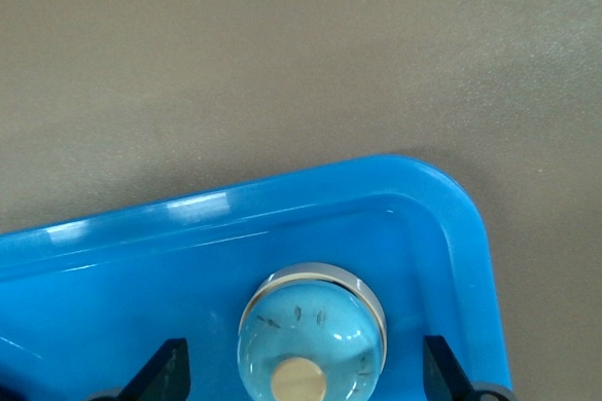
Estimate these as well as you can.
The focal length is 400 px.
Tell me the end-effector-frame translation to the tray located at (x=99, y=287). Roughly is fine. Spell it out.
left ten centimetres, up one centimetre and forward three centimetres
